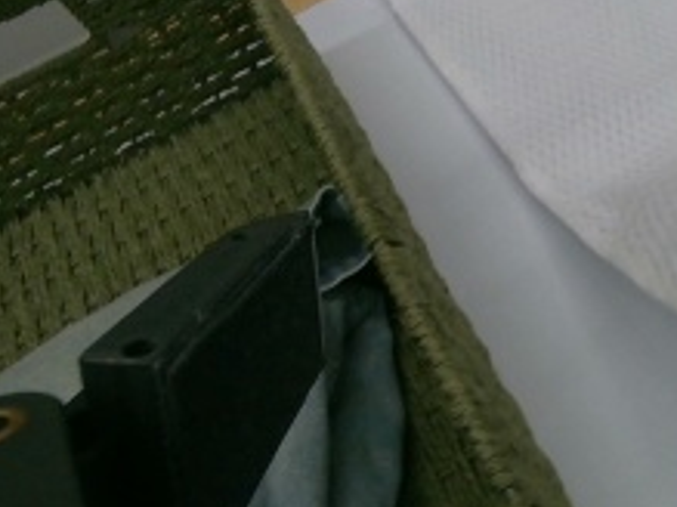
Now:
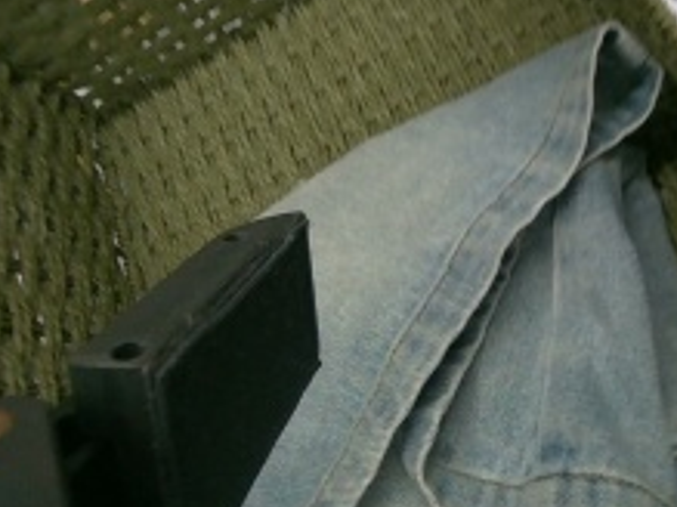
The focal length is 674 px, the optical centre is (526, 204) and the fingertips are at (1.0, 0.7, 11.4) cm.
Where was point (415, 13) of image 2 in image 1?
[216, 174]
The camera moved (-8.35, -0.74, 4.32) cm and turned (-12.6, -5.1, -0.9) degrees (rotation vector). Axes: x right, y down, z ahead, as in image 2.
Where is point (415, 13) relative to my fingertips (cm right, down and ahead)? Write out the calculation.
Same point in image 1: (216, 174)
Lens distortion: small
With the camera's turn undone = (216, 174) rotated by (12.6, 5.1, 0.9) degrees = (279, 21)
Shift in x = 279 - 415 = -136 px
Pixels from centre = 279 - 526 = -247 px
Depth = (focal length * move right - pixels from centre * move ahead) / shift = (674 * (-8.35) - (-247) * 4.32) / (-136) = (-5627.9 - (-1067.04)) / (-136) = -4560.86 / (-136) = 33.5 cm
Right of the camera = (x - centre x) * depth / focal length = (415 - 526) * 33.5 / 674 = -5.5 cm
Down from the camera = (y - centre y) * depth / focal length = (13 - 204) * 33.5 / 674 = -9.5 cm
Offset = (right, down, depth) - fingertips = (-5.5, -9.5, 33.5) - (1.0, 0.7, 11.4) = (-6.5, -10.2, 22.1) cm
If I closed now, would that point be between the fingertips? no
